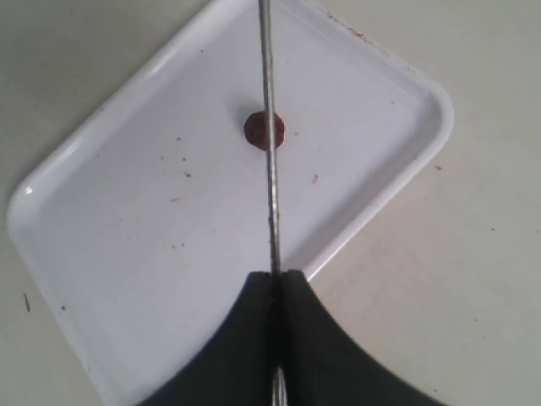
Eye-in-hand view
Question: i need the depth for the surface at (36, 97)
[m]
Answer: 0.34 m

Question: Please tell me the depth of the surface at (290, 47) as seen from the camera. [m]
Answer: 0.29 m

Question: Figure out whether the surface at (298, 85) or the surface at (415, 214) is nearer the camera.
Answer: the surface at (415, 214)

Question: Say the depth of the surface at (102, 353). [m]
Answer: 0.25 m

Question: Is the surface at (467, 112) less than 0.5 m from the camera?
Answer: yes

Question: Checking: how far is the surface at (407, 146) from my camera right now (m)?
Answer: 0.24 m

